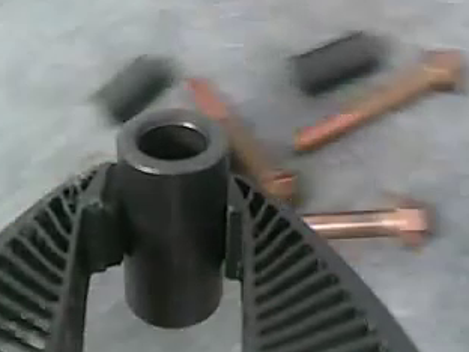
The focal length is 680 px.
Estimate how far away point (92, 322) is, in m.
0.27
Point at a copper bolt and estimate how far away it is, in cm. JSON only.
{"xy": [441, 69], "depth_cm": 26.9}
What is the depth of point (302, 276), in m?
0.10
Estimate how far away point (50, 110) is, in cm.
32.4
